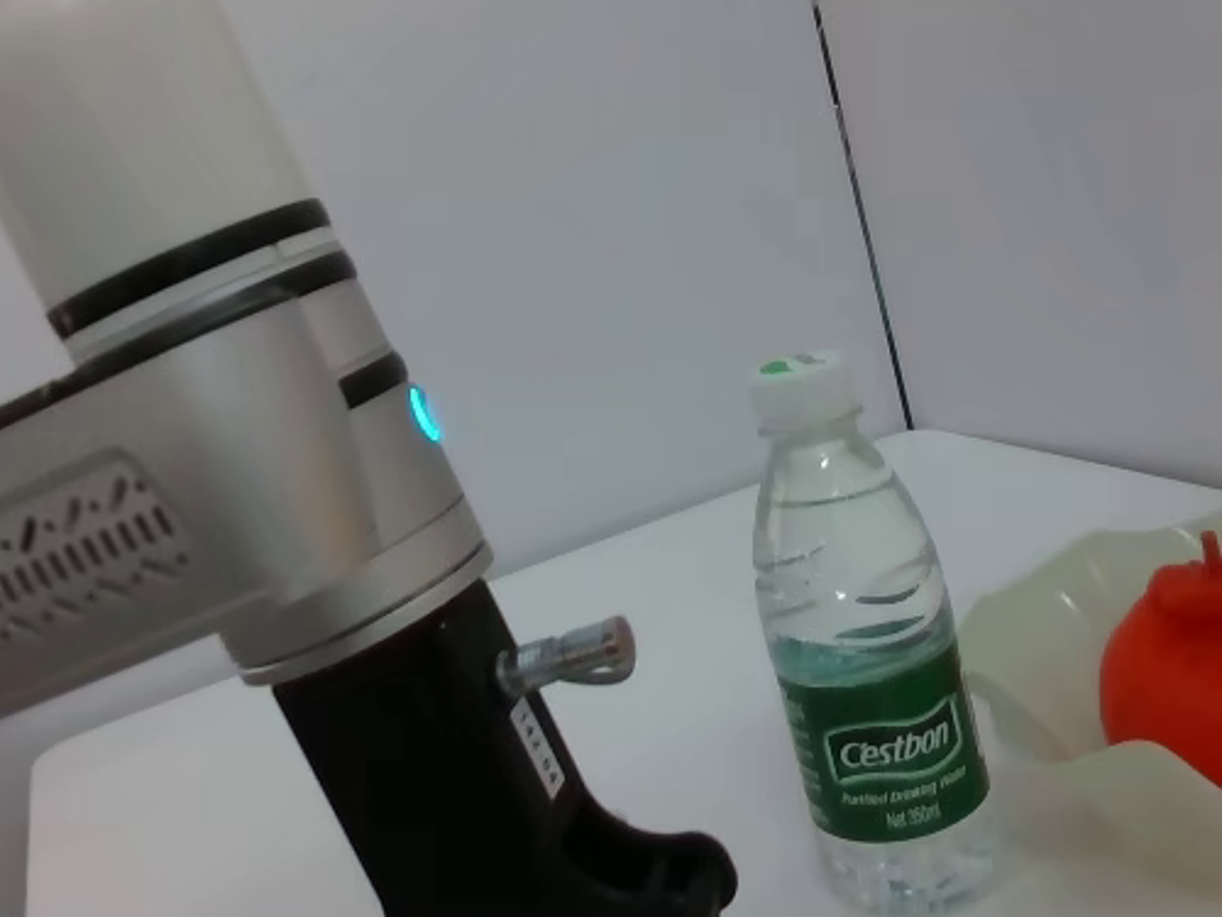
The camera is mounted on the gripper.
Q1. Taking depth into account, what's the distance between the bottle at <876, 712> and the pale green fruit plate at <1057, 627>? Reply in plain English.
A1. I get 13.4 cm.

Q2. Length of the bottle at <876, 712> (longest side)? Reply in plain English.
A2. Best guess, 17.9 cm.

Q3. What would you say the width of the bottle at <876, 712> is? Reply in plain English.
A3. Close to 5.8 cm.

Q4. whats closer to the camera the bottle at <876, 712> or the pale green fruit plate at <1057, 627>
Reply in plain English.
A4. The bottle is closest.

